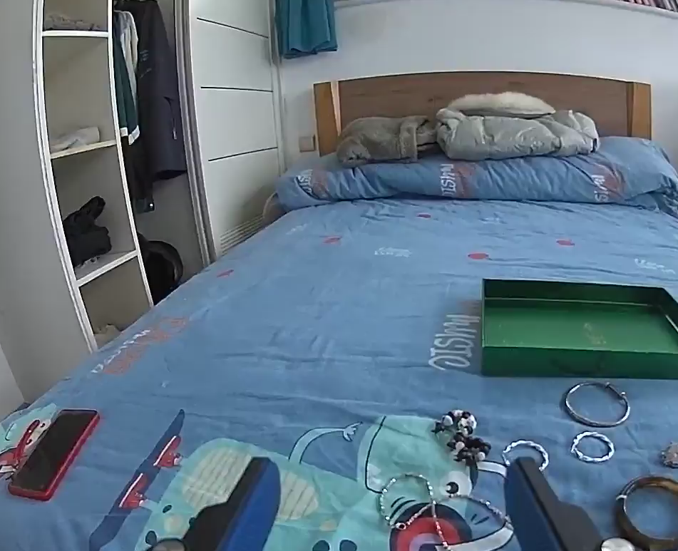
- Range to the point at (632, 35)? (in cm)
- 148.9 cm
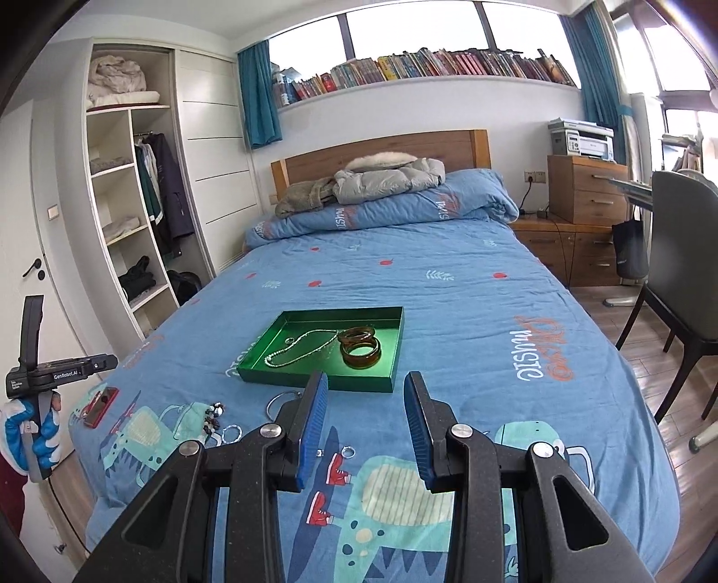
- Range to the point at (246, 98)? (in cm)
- 159.7 cm
